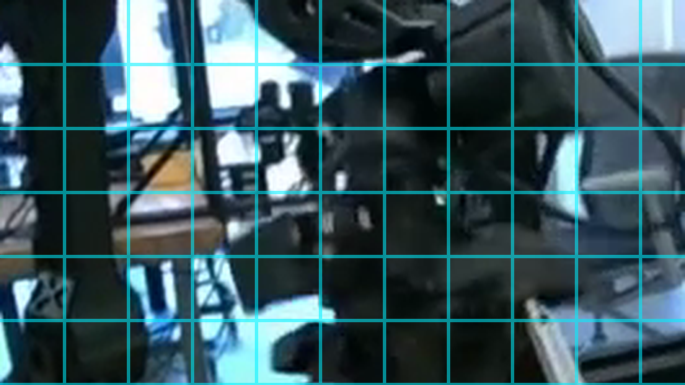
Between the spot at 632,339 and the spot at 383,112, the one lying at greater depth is the spot at 632,339.
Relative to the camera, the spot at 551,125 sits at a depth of thirty-five centimetres.
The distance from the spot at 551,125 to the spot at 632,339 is fifty-four centimetres.
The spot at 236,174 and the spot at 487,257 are two hundred eight centimetres apart.
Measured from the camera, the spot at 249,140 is two hundred forty-six centimetres away.
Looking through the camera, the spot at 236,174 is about two hundred thirty-seven centimetres away.
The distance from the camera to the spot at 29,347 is sixty-four centimetres.
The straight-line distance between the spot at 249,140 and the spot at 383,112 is two hundred ten centimetres.
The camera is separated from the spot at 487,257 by thirty-two centimetres.
